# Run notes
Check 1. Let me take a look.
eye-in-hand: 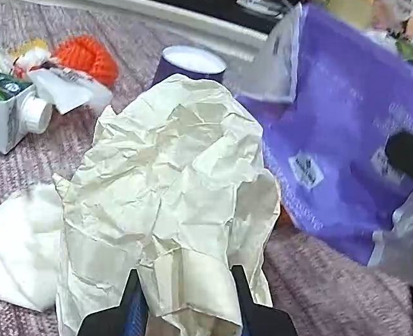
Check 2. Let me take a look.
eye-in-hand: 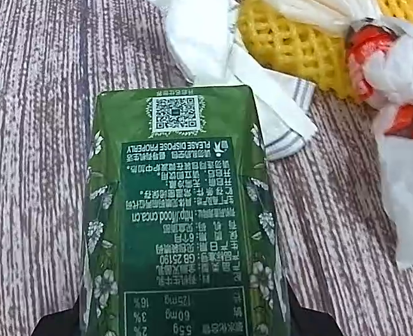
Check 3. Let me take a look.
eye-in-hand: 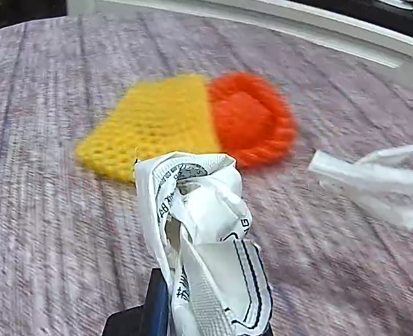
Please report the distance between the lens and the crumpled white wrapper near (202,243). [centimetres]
11.4 cm
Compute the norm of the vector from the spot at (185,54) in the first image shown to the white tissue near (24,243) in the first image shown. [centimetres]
25.6 cm
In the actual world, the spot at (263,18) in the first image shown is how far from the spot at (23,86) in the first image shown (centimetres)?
59.2 cm
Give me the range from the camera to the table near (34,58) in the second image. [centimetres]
17.2 cm
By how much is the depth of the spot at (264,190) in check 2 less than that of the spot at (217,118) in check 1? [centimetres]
5.3 cm
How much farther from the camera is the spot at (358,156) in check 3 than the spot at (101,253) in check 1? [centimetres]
19.3 cm
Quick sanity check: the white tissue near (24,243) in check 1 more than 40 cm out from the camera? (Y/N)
N
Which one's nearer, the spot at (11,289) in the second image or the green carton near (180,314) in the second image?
The green carton near (180,314) in the second image
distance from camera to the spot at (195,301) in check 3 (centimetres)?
10.3 cm
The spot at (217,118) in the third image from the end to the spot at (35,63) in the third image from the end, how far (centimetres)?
22.0 cm
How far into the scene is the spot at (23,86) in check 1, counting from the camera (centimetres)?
27.3 cm
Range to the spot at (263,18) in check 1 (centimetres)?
75.1 cm
